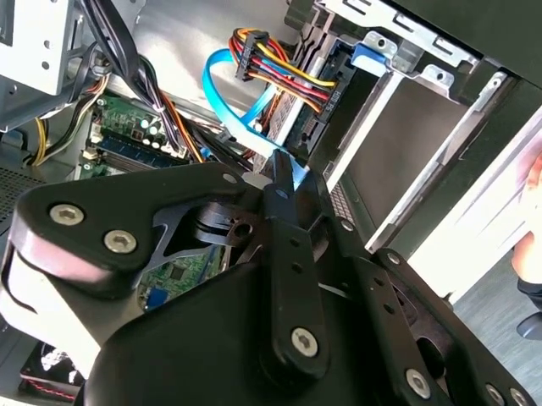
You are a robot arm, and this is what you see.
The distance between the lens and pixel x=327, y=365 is 0.062 m.
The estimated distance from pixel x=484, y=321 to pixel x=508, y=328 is 0.166 m.
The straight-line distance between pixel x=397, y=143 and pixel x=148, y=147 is 0.228 m.
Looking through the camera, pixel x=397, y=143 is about 0.263 m away.
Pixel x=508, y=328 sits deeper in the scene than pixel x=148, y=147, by 1.519 m.
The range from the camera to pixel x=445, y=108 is 0.212 m.
